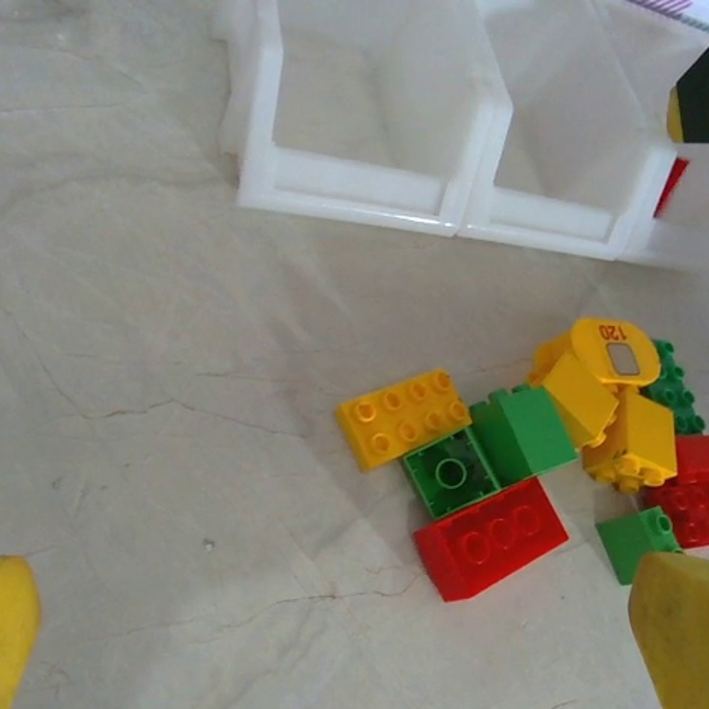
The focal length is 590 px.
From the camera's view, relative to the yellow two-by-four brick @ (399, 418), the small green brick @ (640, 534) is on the right.
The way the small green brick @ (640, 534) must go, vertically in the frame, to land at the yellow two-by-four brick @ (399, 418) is up.
